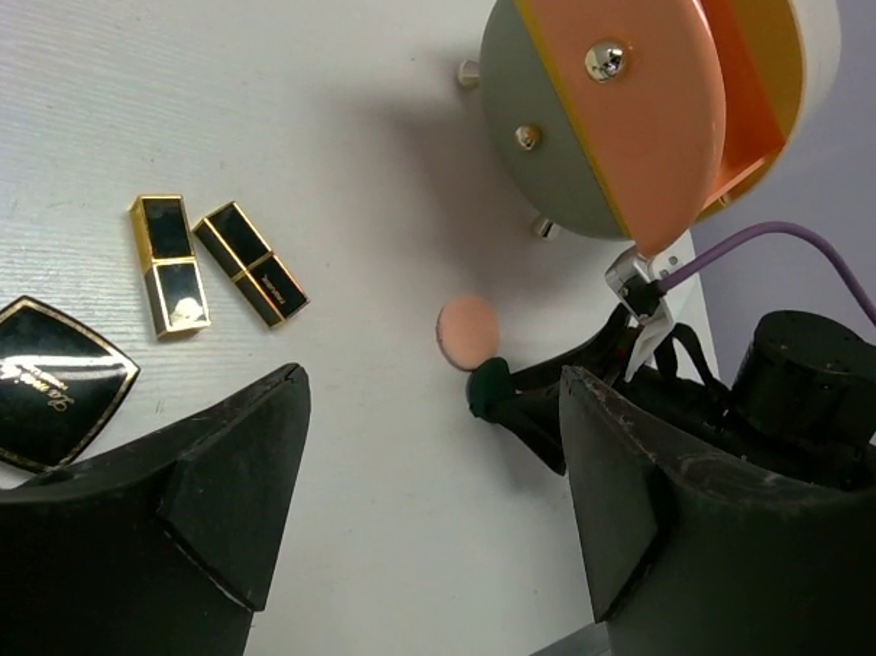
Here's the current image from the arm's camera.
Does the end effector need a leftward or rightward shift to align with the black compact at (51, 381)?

left

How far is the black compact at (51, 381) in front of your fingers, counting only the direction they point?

5.6 cm

